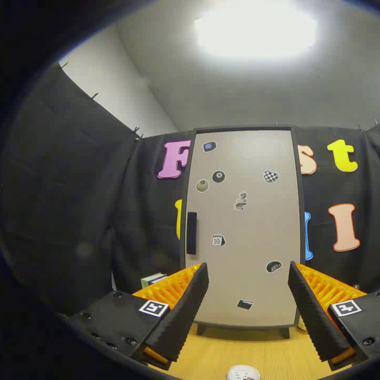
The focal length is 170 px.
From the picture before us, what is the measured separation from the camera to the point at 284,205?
0.439 m

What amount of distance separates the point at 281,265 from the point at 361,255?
659mm

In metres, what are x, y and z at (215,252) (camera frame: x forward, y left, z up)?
(0.480, -0.066, -0.210)

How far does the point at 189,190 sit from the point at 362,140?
1.175m

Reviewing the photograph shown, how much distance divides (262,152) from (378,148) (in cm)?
91.9

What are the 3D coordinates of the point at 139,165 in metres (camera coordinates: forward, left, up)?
(1.376, 0.431, 0.219)

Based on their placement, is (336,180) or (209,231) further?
(336,180)

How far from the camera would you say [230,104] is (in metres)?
2.216

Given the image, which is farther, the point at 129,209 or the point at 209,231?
the point at 129,209

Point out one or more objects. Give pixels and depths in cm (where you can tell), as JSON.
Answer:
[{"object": "cabinet", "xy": [244, 227], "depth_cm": 46.8}, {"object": "light wood-grain table", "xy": [227, 354]}, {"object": "handle", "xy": [191, 232], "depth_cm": 51.2}, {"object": "door", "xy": [248, 285], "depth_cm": 41.0}]

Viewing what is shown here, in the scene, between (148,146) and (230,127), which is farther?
(148,146)

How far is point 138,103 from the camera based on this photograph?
6.873 feet

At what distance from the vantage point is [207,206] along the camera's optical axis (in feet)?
1.747

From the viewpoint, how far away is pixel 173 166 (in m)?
1.241

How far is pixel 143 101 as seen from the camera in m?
2.171

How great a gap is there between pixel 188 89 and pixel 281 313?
276.7 centimetres

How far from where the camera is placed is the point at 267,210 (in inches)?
17.96

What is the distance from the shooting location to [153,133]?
2464mm
